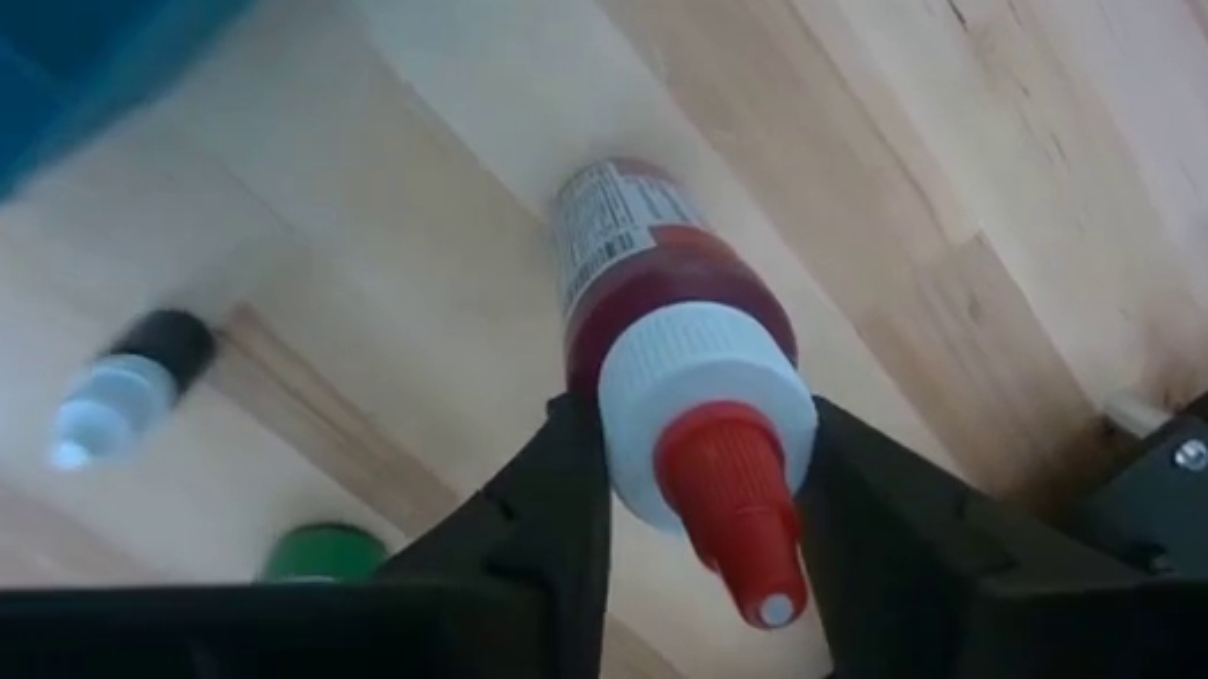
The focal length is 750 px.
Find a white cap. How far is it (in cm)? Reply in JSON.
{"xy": [116, 406], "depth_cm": 14.3}
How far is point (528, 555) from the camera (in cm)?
6.3
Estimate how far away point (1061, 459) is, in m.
0.240
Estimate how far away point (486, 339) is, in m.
0.194
